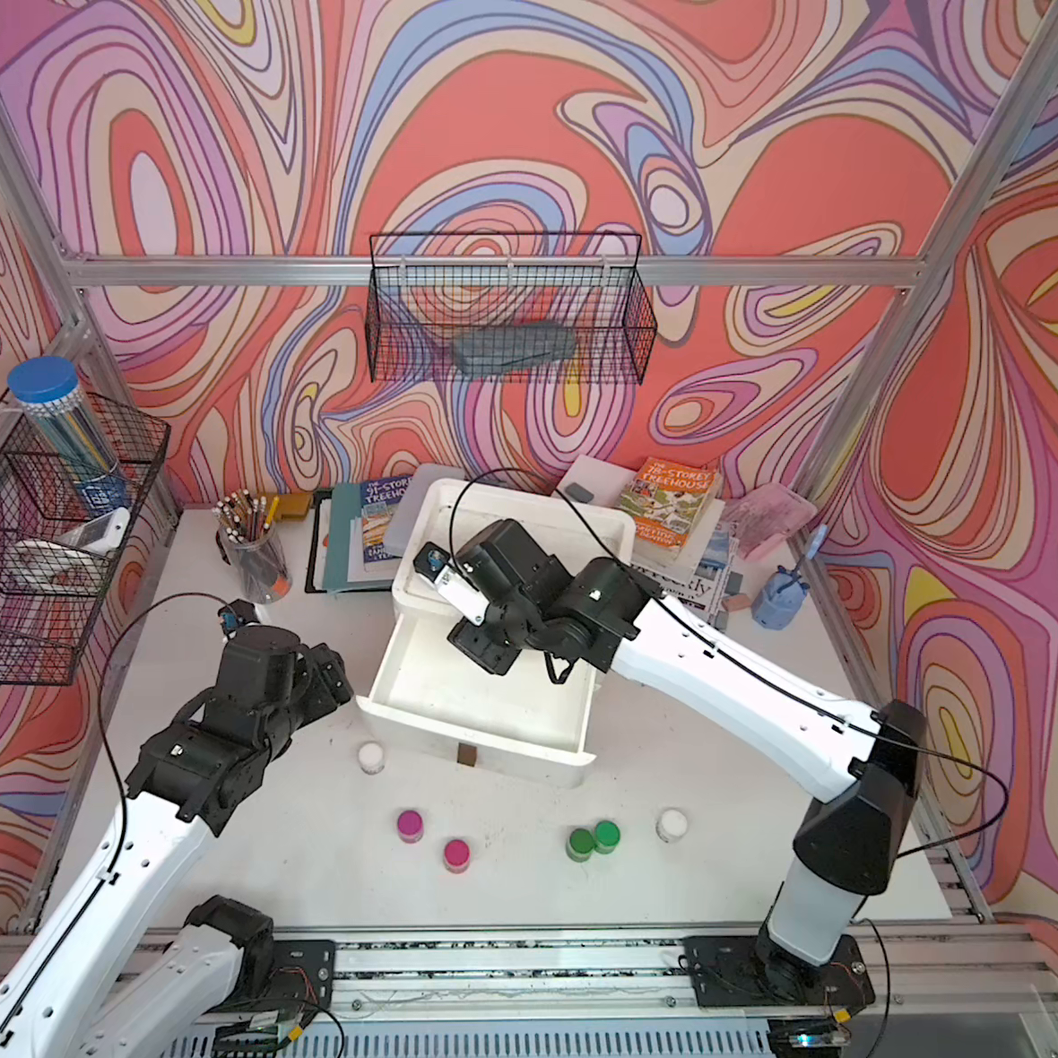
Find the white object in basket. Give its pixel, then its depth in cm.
(96, 535), 73.8 cm
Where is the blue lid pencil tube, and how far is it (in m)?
(47, 386), 0.702 m
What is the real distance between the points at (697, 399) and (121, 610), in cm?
102.5
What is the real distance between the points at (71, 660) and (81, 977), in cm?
33.5
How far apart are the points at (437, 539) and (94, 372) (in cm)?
61.1
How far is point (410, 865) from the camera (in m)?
0.833
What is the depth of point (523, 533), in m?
0.572
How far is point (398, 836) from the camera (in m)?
0.838
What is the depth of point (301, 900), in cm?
82.7
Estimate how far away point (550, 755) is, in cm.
69.3
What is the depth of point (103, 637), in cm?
104.2
